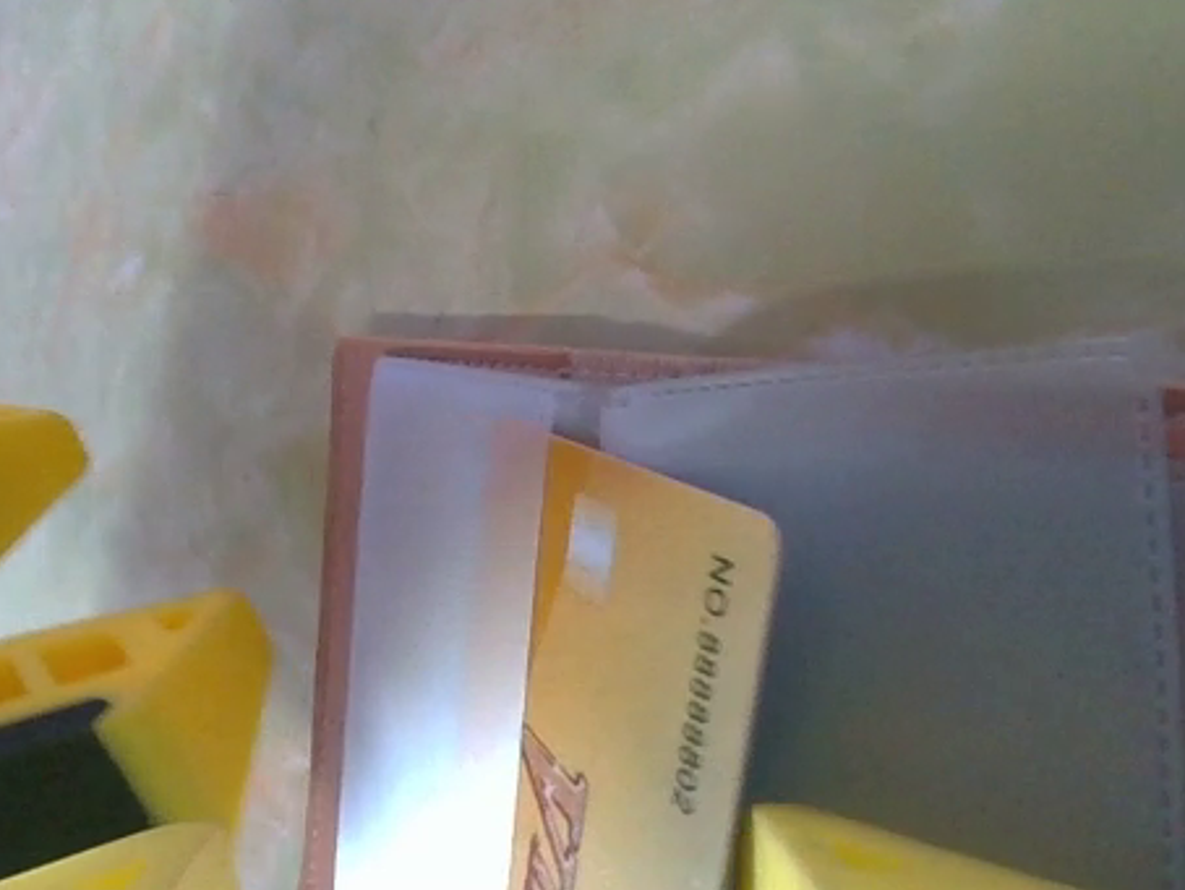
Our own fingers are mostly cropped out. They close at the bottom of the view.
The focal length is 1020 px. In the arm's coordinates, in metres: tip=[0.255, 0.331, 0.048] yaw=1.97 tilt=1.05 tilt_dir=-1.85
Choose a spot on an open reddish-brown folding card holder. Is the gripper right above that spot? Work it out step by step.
Open reddish-brown folding card holder: at (930, 593)
Where the gripper would land: (622, 833)
Gap right in the image: about 0.027 m
Gap up in the image: about 0.023 m
Image right, in the arm's axes = (cos(yaw), sin(yaw)) = (cos(1.97), sin(1.97)) = (-0.389, 0.921)
Image up, in the arm's axes = (-sin(yaw), cos(yaw)) = (-0.921, -0.389)
Move = gap right * image right + gap up * image up = 0.027 * (-0.389, 0.921) + 0.023 * (-0.921, -0.389) = (-0.032, 0.016) m
Target = tip + move = (0.255, 0.331) + (-0.032, 0.016) = (0.223, 0.347) m
Length of the move = sqrt((-0.032)^2 + 0.016^2) = 0.036 m
Lined up (within 0.02 m)? 0.036 >= 0.02, so no
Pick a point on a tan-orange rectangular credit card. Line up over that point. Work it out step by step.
Tan-orange rectangular credit card: at (648, 698)
Where the gripper would land: (622, 833)
Gap right in the image: about 0.005 m
Gap up in the image: about 0.014 m
Image right, in the arm's axes = (cos(yaw), sin(yaw)) = (cos(1.97), sin(1.97)) = (-0.389, 0.921)
Image up, in the arm's axes = (-sin(yaw), cos(yaw)) = (-0.921, -0.389)
Move = gap right * image right + gap up * image up = 0.005 * (-0.389, 0.921) + 0.014 * (-0.921, -0.389) = (-0.015, -0.001) m
Target = tip + move = (0.255, 0.331) + (-0.015, -0.001) = (0.240, 0.330) m
Length of the move = sqrt((-0.015)^2 + (-0.001)^2) = 0.015 m
Lined up before the move (within 0.02 m)? 0.015 < 0.02, so yes
